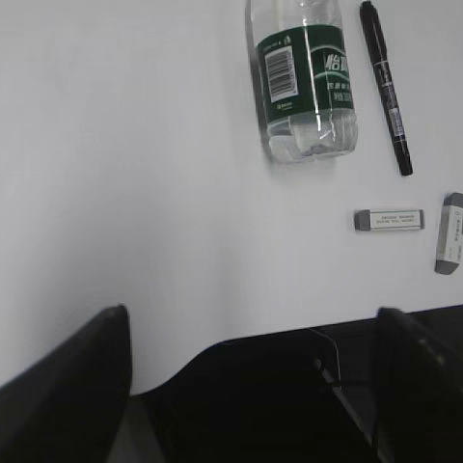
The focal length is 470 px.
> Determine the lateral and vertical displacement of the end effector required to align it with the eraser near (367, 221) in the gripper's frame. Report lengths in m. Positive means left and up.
[-0.091, -0.056]
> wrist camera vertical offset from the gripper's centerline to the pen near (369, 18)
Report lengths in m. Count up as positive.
+0.085
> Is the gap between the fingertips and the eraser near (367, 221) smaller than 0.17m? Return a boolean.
false
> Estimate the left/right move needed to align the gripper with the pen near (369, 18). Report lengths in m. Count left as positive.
-0.094
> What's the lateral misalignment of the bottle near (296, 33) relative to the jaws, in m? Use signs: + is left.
-0.030
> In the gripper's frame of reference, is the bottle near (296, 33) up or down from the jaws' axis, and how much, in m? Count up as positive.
+0.075
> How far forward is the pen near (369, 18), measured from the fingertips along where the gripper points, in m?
0.296
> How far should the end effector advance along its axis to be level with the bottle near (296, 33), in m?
0.212
